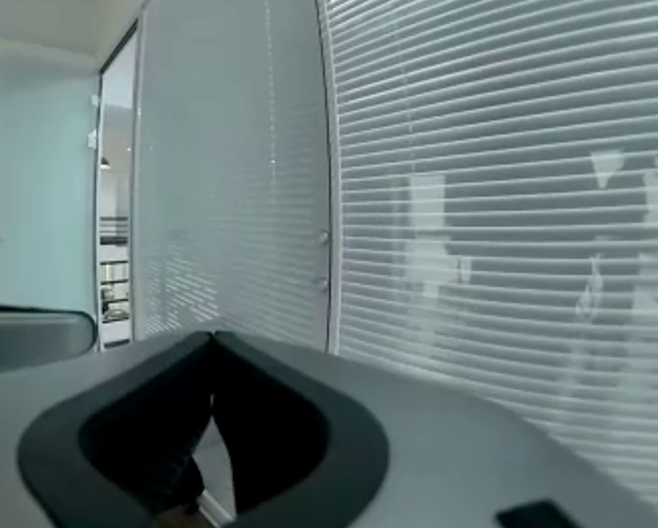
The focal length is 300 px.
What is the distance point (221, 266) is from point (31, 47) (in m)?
2.176

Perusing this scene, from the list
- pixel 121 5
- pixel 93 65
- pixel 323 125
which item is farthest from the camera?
pixel 93 65

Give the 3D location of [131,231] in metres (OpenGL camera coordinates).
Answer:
(-0.898, 0.115, -1.195)

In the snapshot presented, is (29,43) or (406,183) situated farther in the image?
(29,43)

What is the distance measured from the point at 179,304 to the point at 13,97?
184.8 cm

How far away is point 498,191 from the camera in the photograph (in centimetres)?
46.2

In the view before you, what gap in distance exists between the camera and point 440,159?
19.74 inches

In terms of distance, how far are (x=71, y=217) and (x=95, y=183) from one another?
0.309m

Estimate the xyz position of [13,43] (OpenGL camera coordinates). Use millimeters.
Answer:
(-2014, 1394, -904)

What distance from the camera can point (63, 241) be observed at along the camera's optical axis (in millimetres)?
1505

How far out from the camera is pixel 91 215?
1.654m

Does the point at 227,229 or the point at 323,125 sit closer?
the point at 323,125

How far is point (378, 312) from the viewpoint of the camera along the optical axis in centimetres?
60.6

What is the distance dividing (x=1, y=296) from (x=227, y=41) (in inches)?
78.99

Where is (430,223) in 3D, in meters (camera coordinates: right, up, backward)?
(0.172, 0.063, -0.531)

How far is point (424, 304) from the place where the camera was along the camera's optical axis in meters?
0.556

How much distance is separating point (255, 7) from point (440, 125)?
2.096 feet

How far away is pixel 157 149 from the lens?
3.292 feet

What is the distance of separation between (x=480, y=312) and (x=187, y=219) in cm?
85.1

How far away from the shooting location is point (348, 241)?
2.042ft

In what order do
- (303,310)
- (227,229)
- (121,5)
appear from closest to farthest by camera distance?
(303,310) < (227,229) < (121,5)

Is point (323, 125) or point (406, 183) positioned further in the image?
point (323, 125)

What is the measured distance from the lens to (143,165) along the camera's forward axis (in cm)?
108.9
